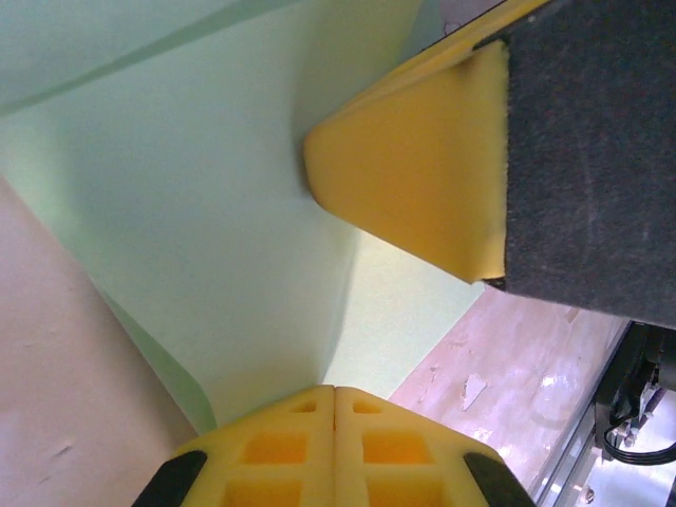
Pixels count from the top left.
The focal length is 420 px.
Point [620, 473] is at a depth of 0.36 metres.
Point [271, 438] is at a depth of 0.07 metres.
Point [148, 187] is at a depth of 0.06 metres.
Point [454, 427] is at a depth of 0.14 metres.
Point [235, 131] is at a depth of 0.07 metres.
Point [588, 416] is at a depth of 0.26 metres.
